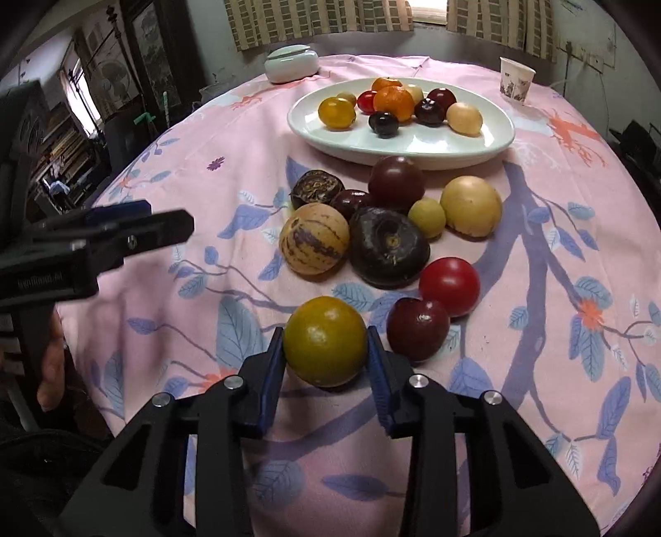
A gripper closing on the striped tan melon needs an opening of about 36 mm.
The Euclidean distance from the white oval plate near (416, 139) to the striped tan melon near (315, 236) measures 179 mm.
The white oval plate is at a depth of 222 mm.
